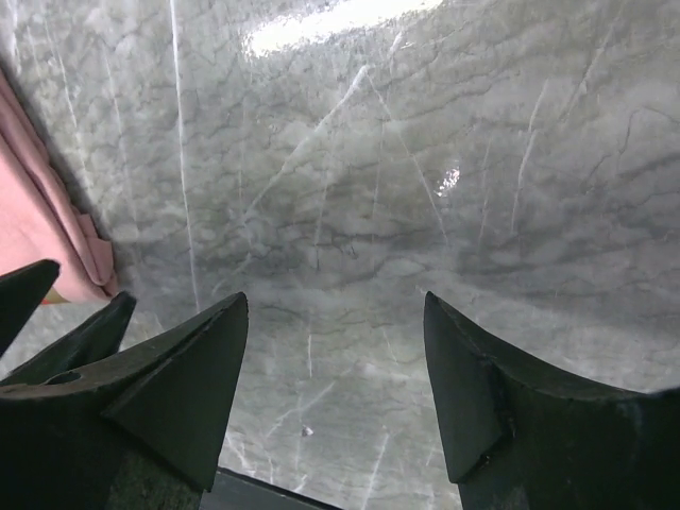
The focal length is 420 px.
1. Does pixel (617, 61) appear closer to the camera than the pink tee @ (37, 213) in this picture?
yes
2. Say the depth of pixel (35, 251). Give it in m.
The depth is 0.251 m.
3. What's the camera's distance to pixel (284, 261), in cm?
Approximately 19.7 cm.
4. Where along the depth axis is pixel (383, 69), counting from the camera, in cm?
Estimated at 13.6 cm.
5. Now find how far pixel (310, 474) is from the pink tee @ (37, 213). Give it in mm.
~232 mm
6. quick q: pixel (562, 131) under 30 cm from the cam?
yes
